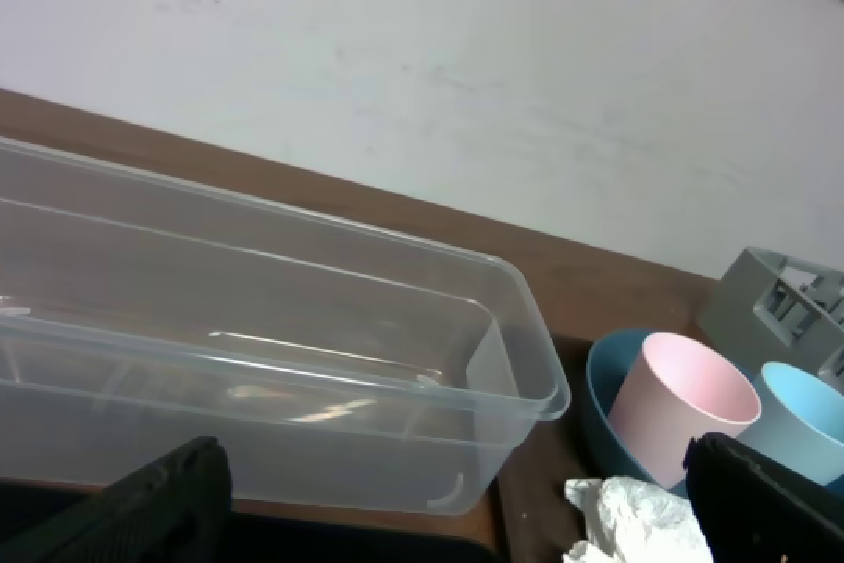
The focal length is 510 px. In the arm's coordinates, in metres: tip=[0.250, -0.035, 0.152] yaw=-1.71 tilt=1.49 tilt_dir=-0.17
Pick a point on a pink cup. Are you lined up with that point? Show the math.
Pink cup: pixel (680, 408)
Going straight down, the gripper lands: below the picture
Error right in the picture ≈ 0.161 m
Error up in the picture ≈ 0.140 m
Picture right, in the arm's axes = (cos(yaw), sin(yaw)) = (cos(-1.71), sin(-1.71)) = (-0.139, -0.990)
Picture up, in the arm's axes = (-sin(yaw), cos(yaw)) = (0.990, -0.139)
Move = error right * picture right + error up * picture up = 0.161 * (-0.139, -0.990) + 0.140 * (0.990, -0.139) = (0.116, -0.179) m
Target = tip + move = (0.250, -0.035) + (0.116, -0.179) = (0.366, -0.214) m
Length of the move = sqrt(0.116^2 + (-0.179)^2) = 0.213 m
Lined up (within 0.02 m)? 0.213 >= 0.02, so no
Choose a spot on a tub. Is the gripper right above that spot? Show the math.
Tub: pixel (264, 268)
Going straight down, the gripper lands: below the picture
Error right in the picture ≈ -0.081 m
Error up in the picture ≈ 0.195 m
Picture right, in the arm's axes = (cos(yaw), sin(yaw)) = (cos(-1.71), sin(-1.71)) = (-0.139, -0.990)
Picture up, in the arm's axes = (-sin(yaw), cos(yaw)) = (0.990, -0.139)
Move = error right * picture right + error up * picture up = -0.081 * (-0.139, -0.990) + 0.195 * (0.990, -0.139) = (0.204, 0.053) m
Target = tip + move = (0.250, -0.035) + (0.204, 0.053) = (0.454, 0.018) m
Length of the move = sqrt(0.204^2 + 0.053^2) = 0.211 m
Lined up (within 0.02 m)? 0.211 >= 0.02, so no
